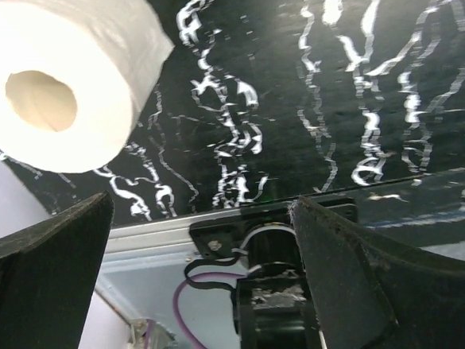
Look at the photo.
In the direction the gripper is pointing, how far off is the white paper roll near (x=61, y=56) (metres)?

0.057 metres

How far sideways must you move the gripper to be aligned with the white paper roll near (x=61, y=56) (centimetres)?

left: 7.0 centimetres

